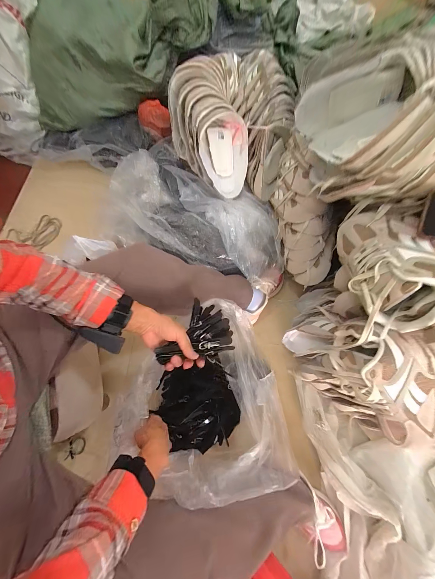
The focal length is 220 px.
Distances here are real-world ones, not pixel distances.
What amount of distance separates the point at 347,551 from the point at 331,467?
17.2 centimetres

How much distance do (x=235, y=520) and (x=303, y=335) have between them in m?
0.436

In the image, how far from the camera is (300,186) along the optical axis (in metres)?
0.582

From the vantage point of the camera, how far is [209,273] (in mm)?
547

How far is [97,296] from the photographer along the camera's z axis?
1.119 feet

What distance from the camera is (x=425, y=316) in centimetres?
31.5

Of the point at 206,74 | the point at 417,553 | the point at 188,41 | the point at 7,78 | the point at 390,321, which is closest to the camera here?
the point at 390,321

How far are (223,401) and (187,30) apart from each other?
52.33 inches

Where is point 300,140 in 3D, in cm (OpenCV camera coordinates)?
(22.9, -41.3, 59.7)

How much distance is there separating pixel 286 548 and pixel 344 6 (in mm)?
2316

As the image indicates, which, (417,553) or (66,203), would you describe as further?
(66,203)

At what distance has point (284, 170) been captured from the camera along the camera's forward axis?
2.077 ft

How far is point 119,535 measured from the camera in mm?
255

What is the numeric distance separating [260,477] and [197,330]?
0.911ft

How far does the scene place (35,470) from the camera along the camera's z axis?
328 mm

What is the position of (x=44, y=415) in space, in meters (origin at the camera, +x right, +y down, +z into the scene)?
(-0.318, 0.231, 0.396)

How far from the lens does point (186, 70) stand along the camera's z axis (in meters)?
0.622

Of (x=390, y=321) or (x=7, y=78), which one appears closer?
(x=390, y=321)

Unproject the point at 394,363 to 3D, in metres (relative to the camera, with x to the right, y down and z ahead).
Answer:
(0.287, 0.121, 0.351)

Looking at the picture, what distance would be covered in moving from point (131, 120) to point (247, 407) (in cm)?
103.7

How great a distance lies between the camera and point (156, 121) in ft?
2.723

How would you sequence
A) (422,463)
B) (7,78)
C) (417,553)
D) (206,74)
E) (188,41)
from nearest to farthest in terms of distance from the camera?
(417,553), (422,463), (206,74), (7,78), (188,41)

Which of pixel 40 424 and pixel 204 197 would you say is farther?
pixel 204 197
